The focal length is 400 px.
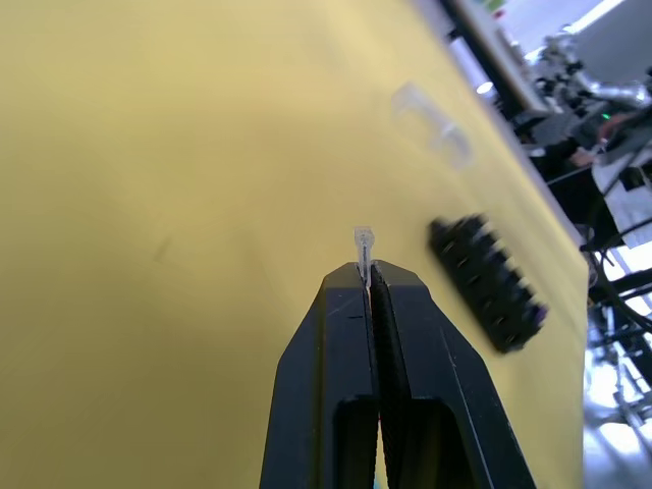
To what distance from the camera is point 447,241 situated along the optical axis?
27.0 centimetres

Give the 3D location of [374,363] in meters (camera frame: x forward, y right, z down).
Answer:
(0.063, 0.008, 0.019)

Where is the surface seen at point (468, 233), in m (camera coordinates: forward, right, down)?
(0.266, 0.096, -0.005)

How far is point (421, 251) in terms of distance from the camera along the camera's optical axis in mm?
261

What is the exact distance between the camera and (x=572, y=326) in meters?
0.407

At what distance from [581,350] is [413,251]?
0.268 m

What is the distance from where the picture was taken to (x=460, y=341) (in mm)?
66

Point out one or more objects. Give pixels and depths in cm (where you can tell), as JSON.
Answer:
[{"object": "clear cover", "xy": [434, 121]}, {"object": "fuse box", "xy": [485, 295], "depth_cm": 26.8}, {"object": "tiny grey-clear fuse", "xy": [363, 241]}]

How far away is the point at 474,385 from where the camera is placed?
61 millimetres

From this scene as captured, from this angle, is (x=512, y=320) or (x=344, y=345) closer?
(x=344, y=345)

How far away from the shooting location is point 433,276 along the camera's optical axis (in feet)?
0.849

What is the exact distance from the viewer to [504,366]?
27.3 cm

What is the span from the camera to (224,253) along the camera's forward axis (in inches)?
5.73

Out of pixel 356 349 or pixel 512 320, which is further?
pixel 512 320

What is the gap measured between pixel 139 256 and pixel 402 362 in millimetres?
95

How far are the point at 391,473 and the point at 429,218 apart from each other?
0.239 m

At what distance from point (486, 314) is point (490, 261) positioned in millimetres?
37
